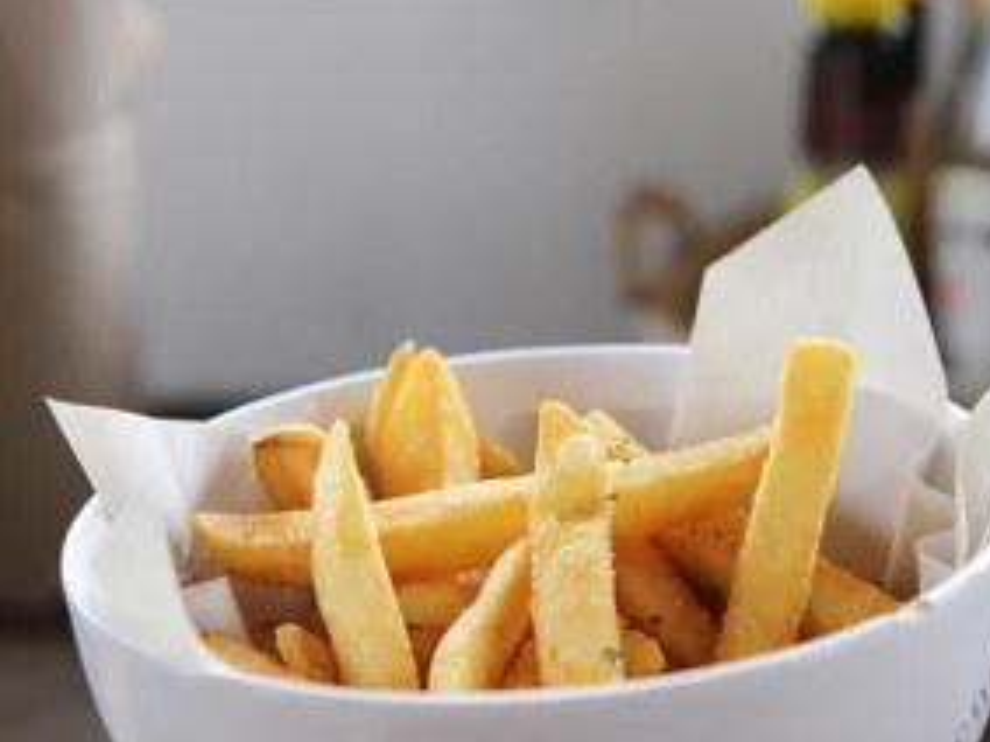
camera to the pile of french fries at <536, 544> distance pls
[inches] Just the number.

21.3

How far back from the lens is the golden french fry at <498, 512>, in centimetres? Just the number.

55.5

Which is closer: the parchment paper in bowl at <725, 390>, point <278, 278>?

parchment paper in bowl at <725, 390>

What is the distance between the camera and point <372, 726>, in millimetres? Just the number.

513

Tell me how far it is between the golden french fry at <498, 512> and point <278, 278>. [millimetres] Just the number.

474

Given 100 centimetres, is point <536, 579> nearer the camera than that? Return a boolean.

True

